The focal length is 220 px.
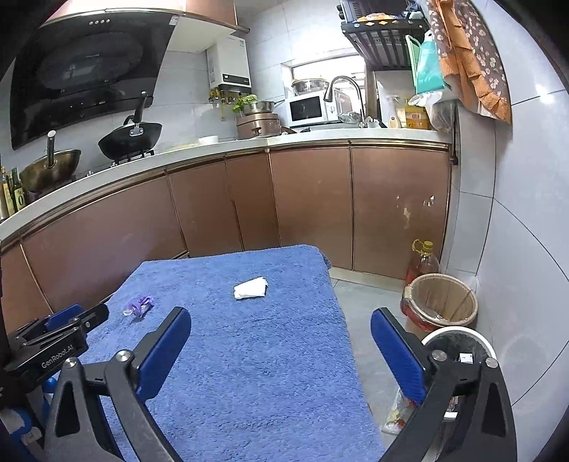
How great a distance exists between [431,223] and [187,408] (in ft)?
3.334

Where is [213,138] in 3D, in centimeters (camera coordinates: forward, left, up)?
(118.9, 41.9, 67.1)

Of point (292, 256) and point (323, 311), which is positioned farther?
point (292, 256)

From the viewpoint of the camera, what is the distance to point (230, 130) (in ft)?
4.965

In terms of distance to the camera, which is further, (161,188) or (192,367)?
(161,188)

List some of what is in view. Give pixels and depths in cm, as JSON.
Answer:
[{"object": "plastic wrapper", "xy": [400, 412], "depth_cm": 42.2}, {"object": "wooden bucket", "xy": [443, 299], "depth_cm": 67.0}, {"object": "oil bottle", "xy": [423, 263], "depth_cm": 78.0}]

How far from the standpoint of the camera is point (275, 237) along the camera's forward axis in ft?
4.207

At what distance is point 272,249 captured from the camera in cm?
61.2

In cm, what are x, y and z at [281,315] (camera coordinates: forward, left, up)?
(37.6, -0.2, -12.1)

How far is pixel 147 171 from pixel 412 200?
1.025 m

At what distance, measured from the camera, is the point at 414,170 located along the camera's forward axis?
2.410 feet

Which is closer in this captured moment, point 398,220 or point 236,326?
point 236,326

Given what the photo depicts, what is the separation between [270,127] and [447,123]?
45.11 inches

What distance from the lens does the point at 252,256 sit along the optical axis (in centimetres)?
59.2

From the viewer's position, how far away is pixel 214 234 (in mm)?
904

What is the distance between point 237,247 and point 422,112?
1316mm

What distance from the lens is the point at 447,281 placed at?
2.117ft

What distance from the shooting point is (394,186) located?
0.816 metres
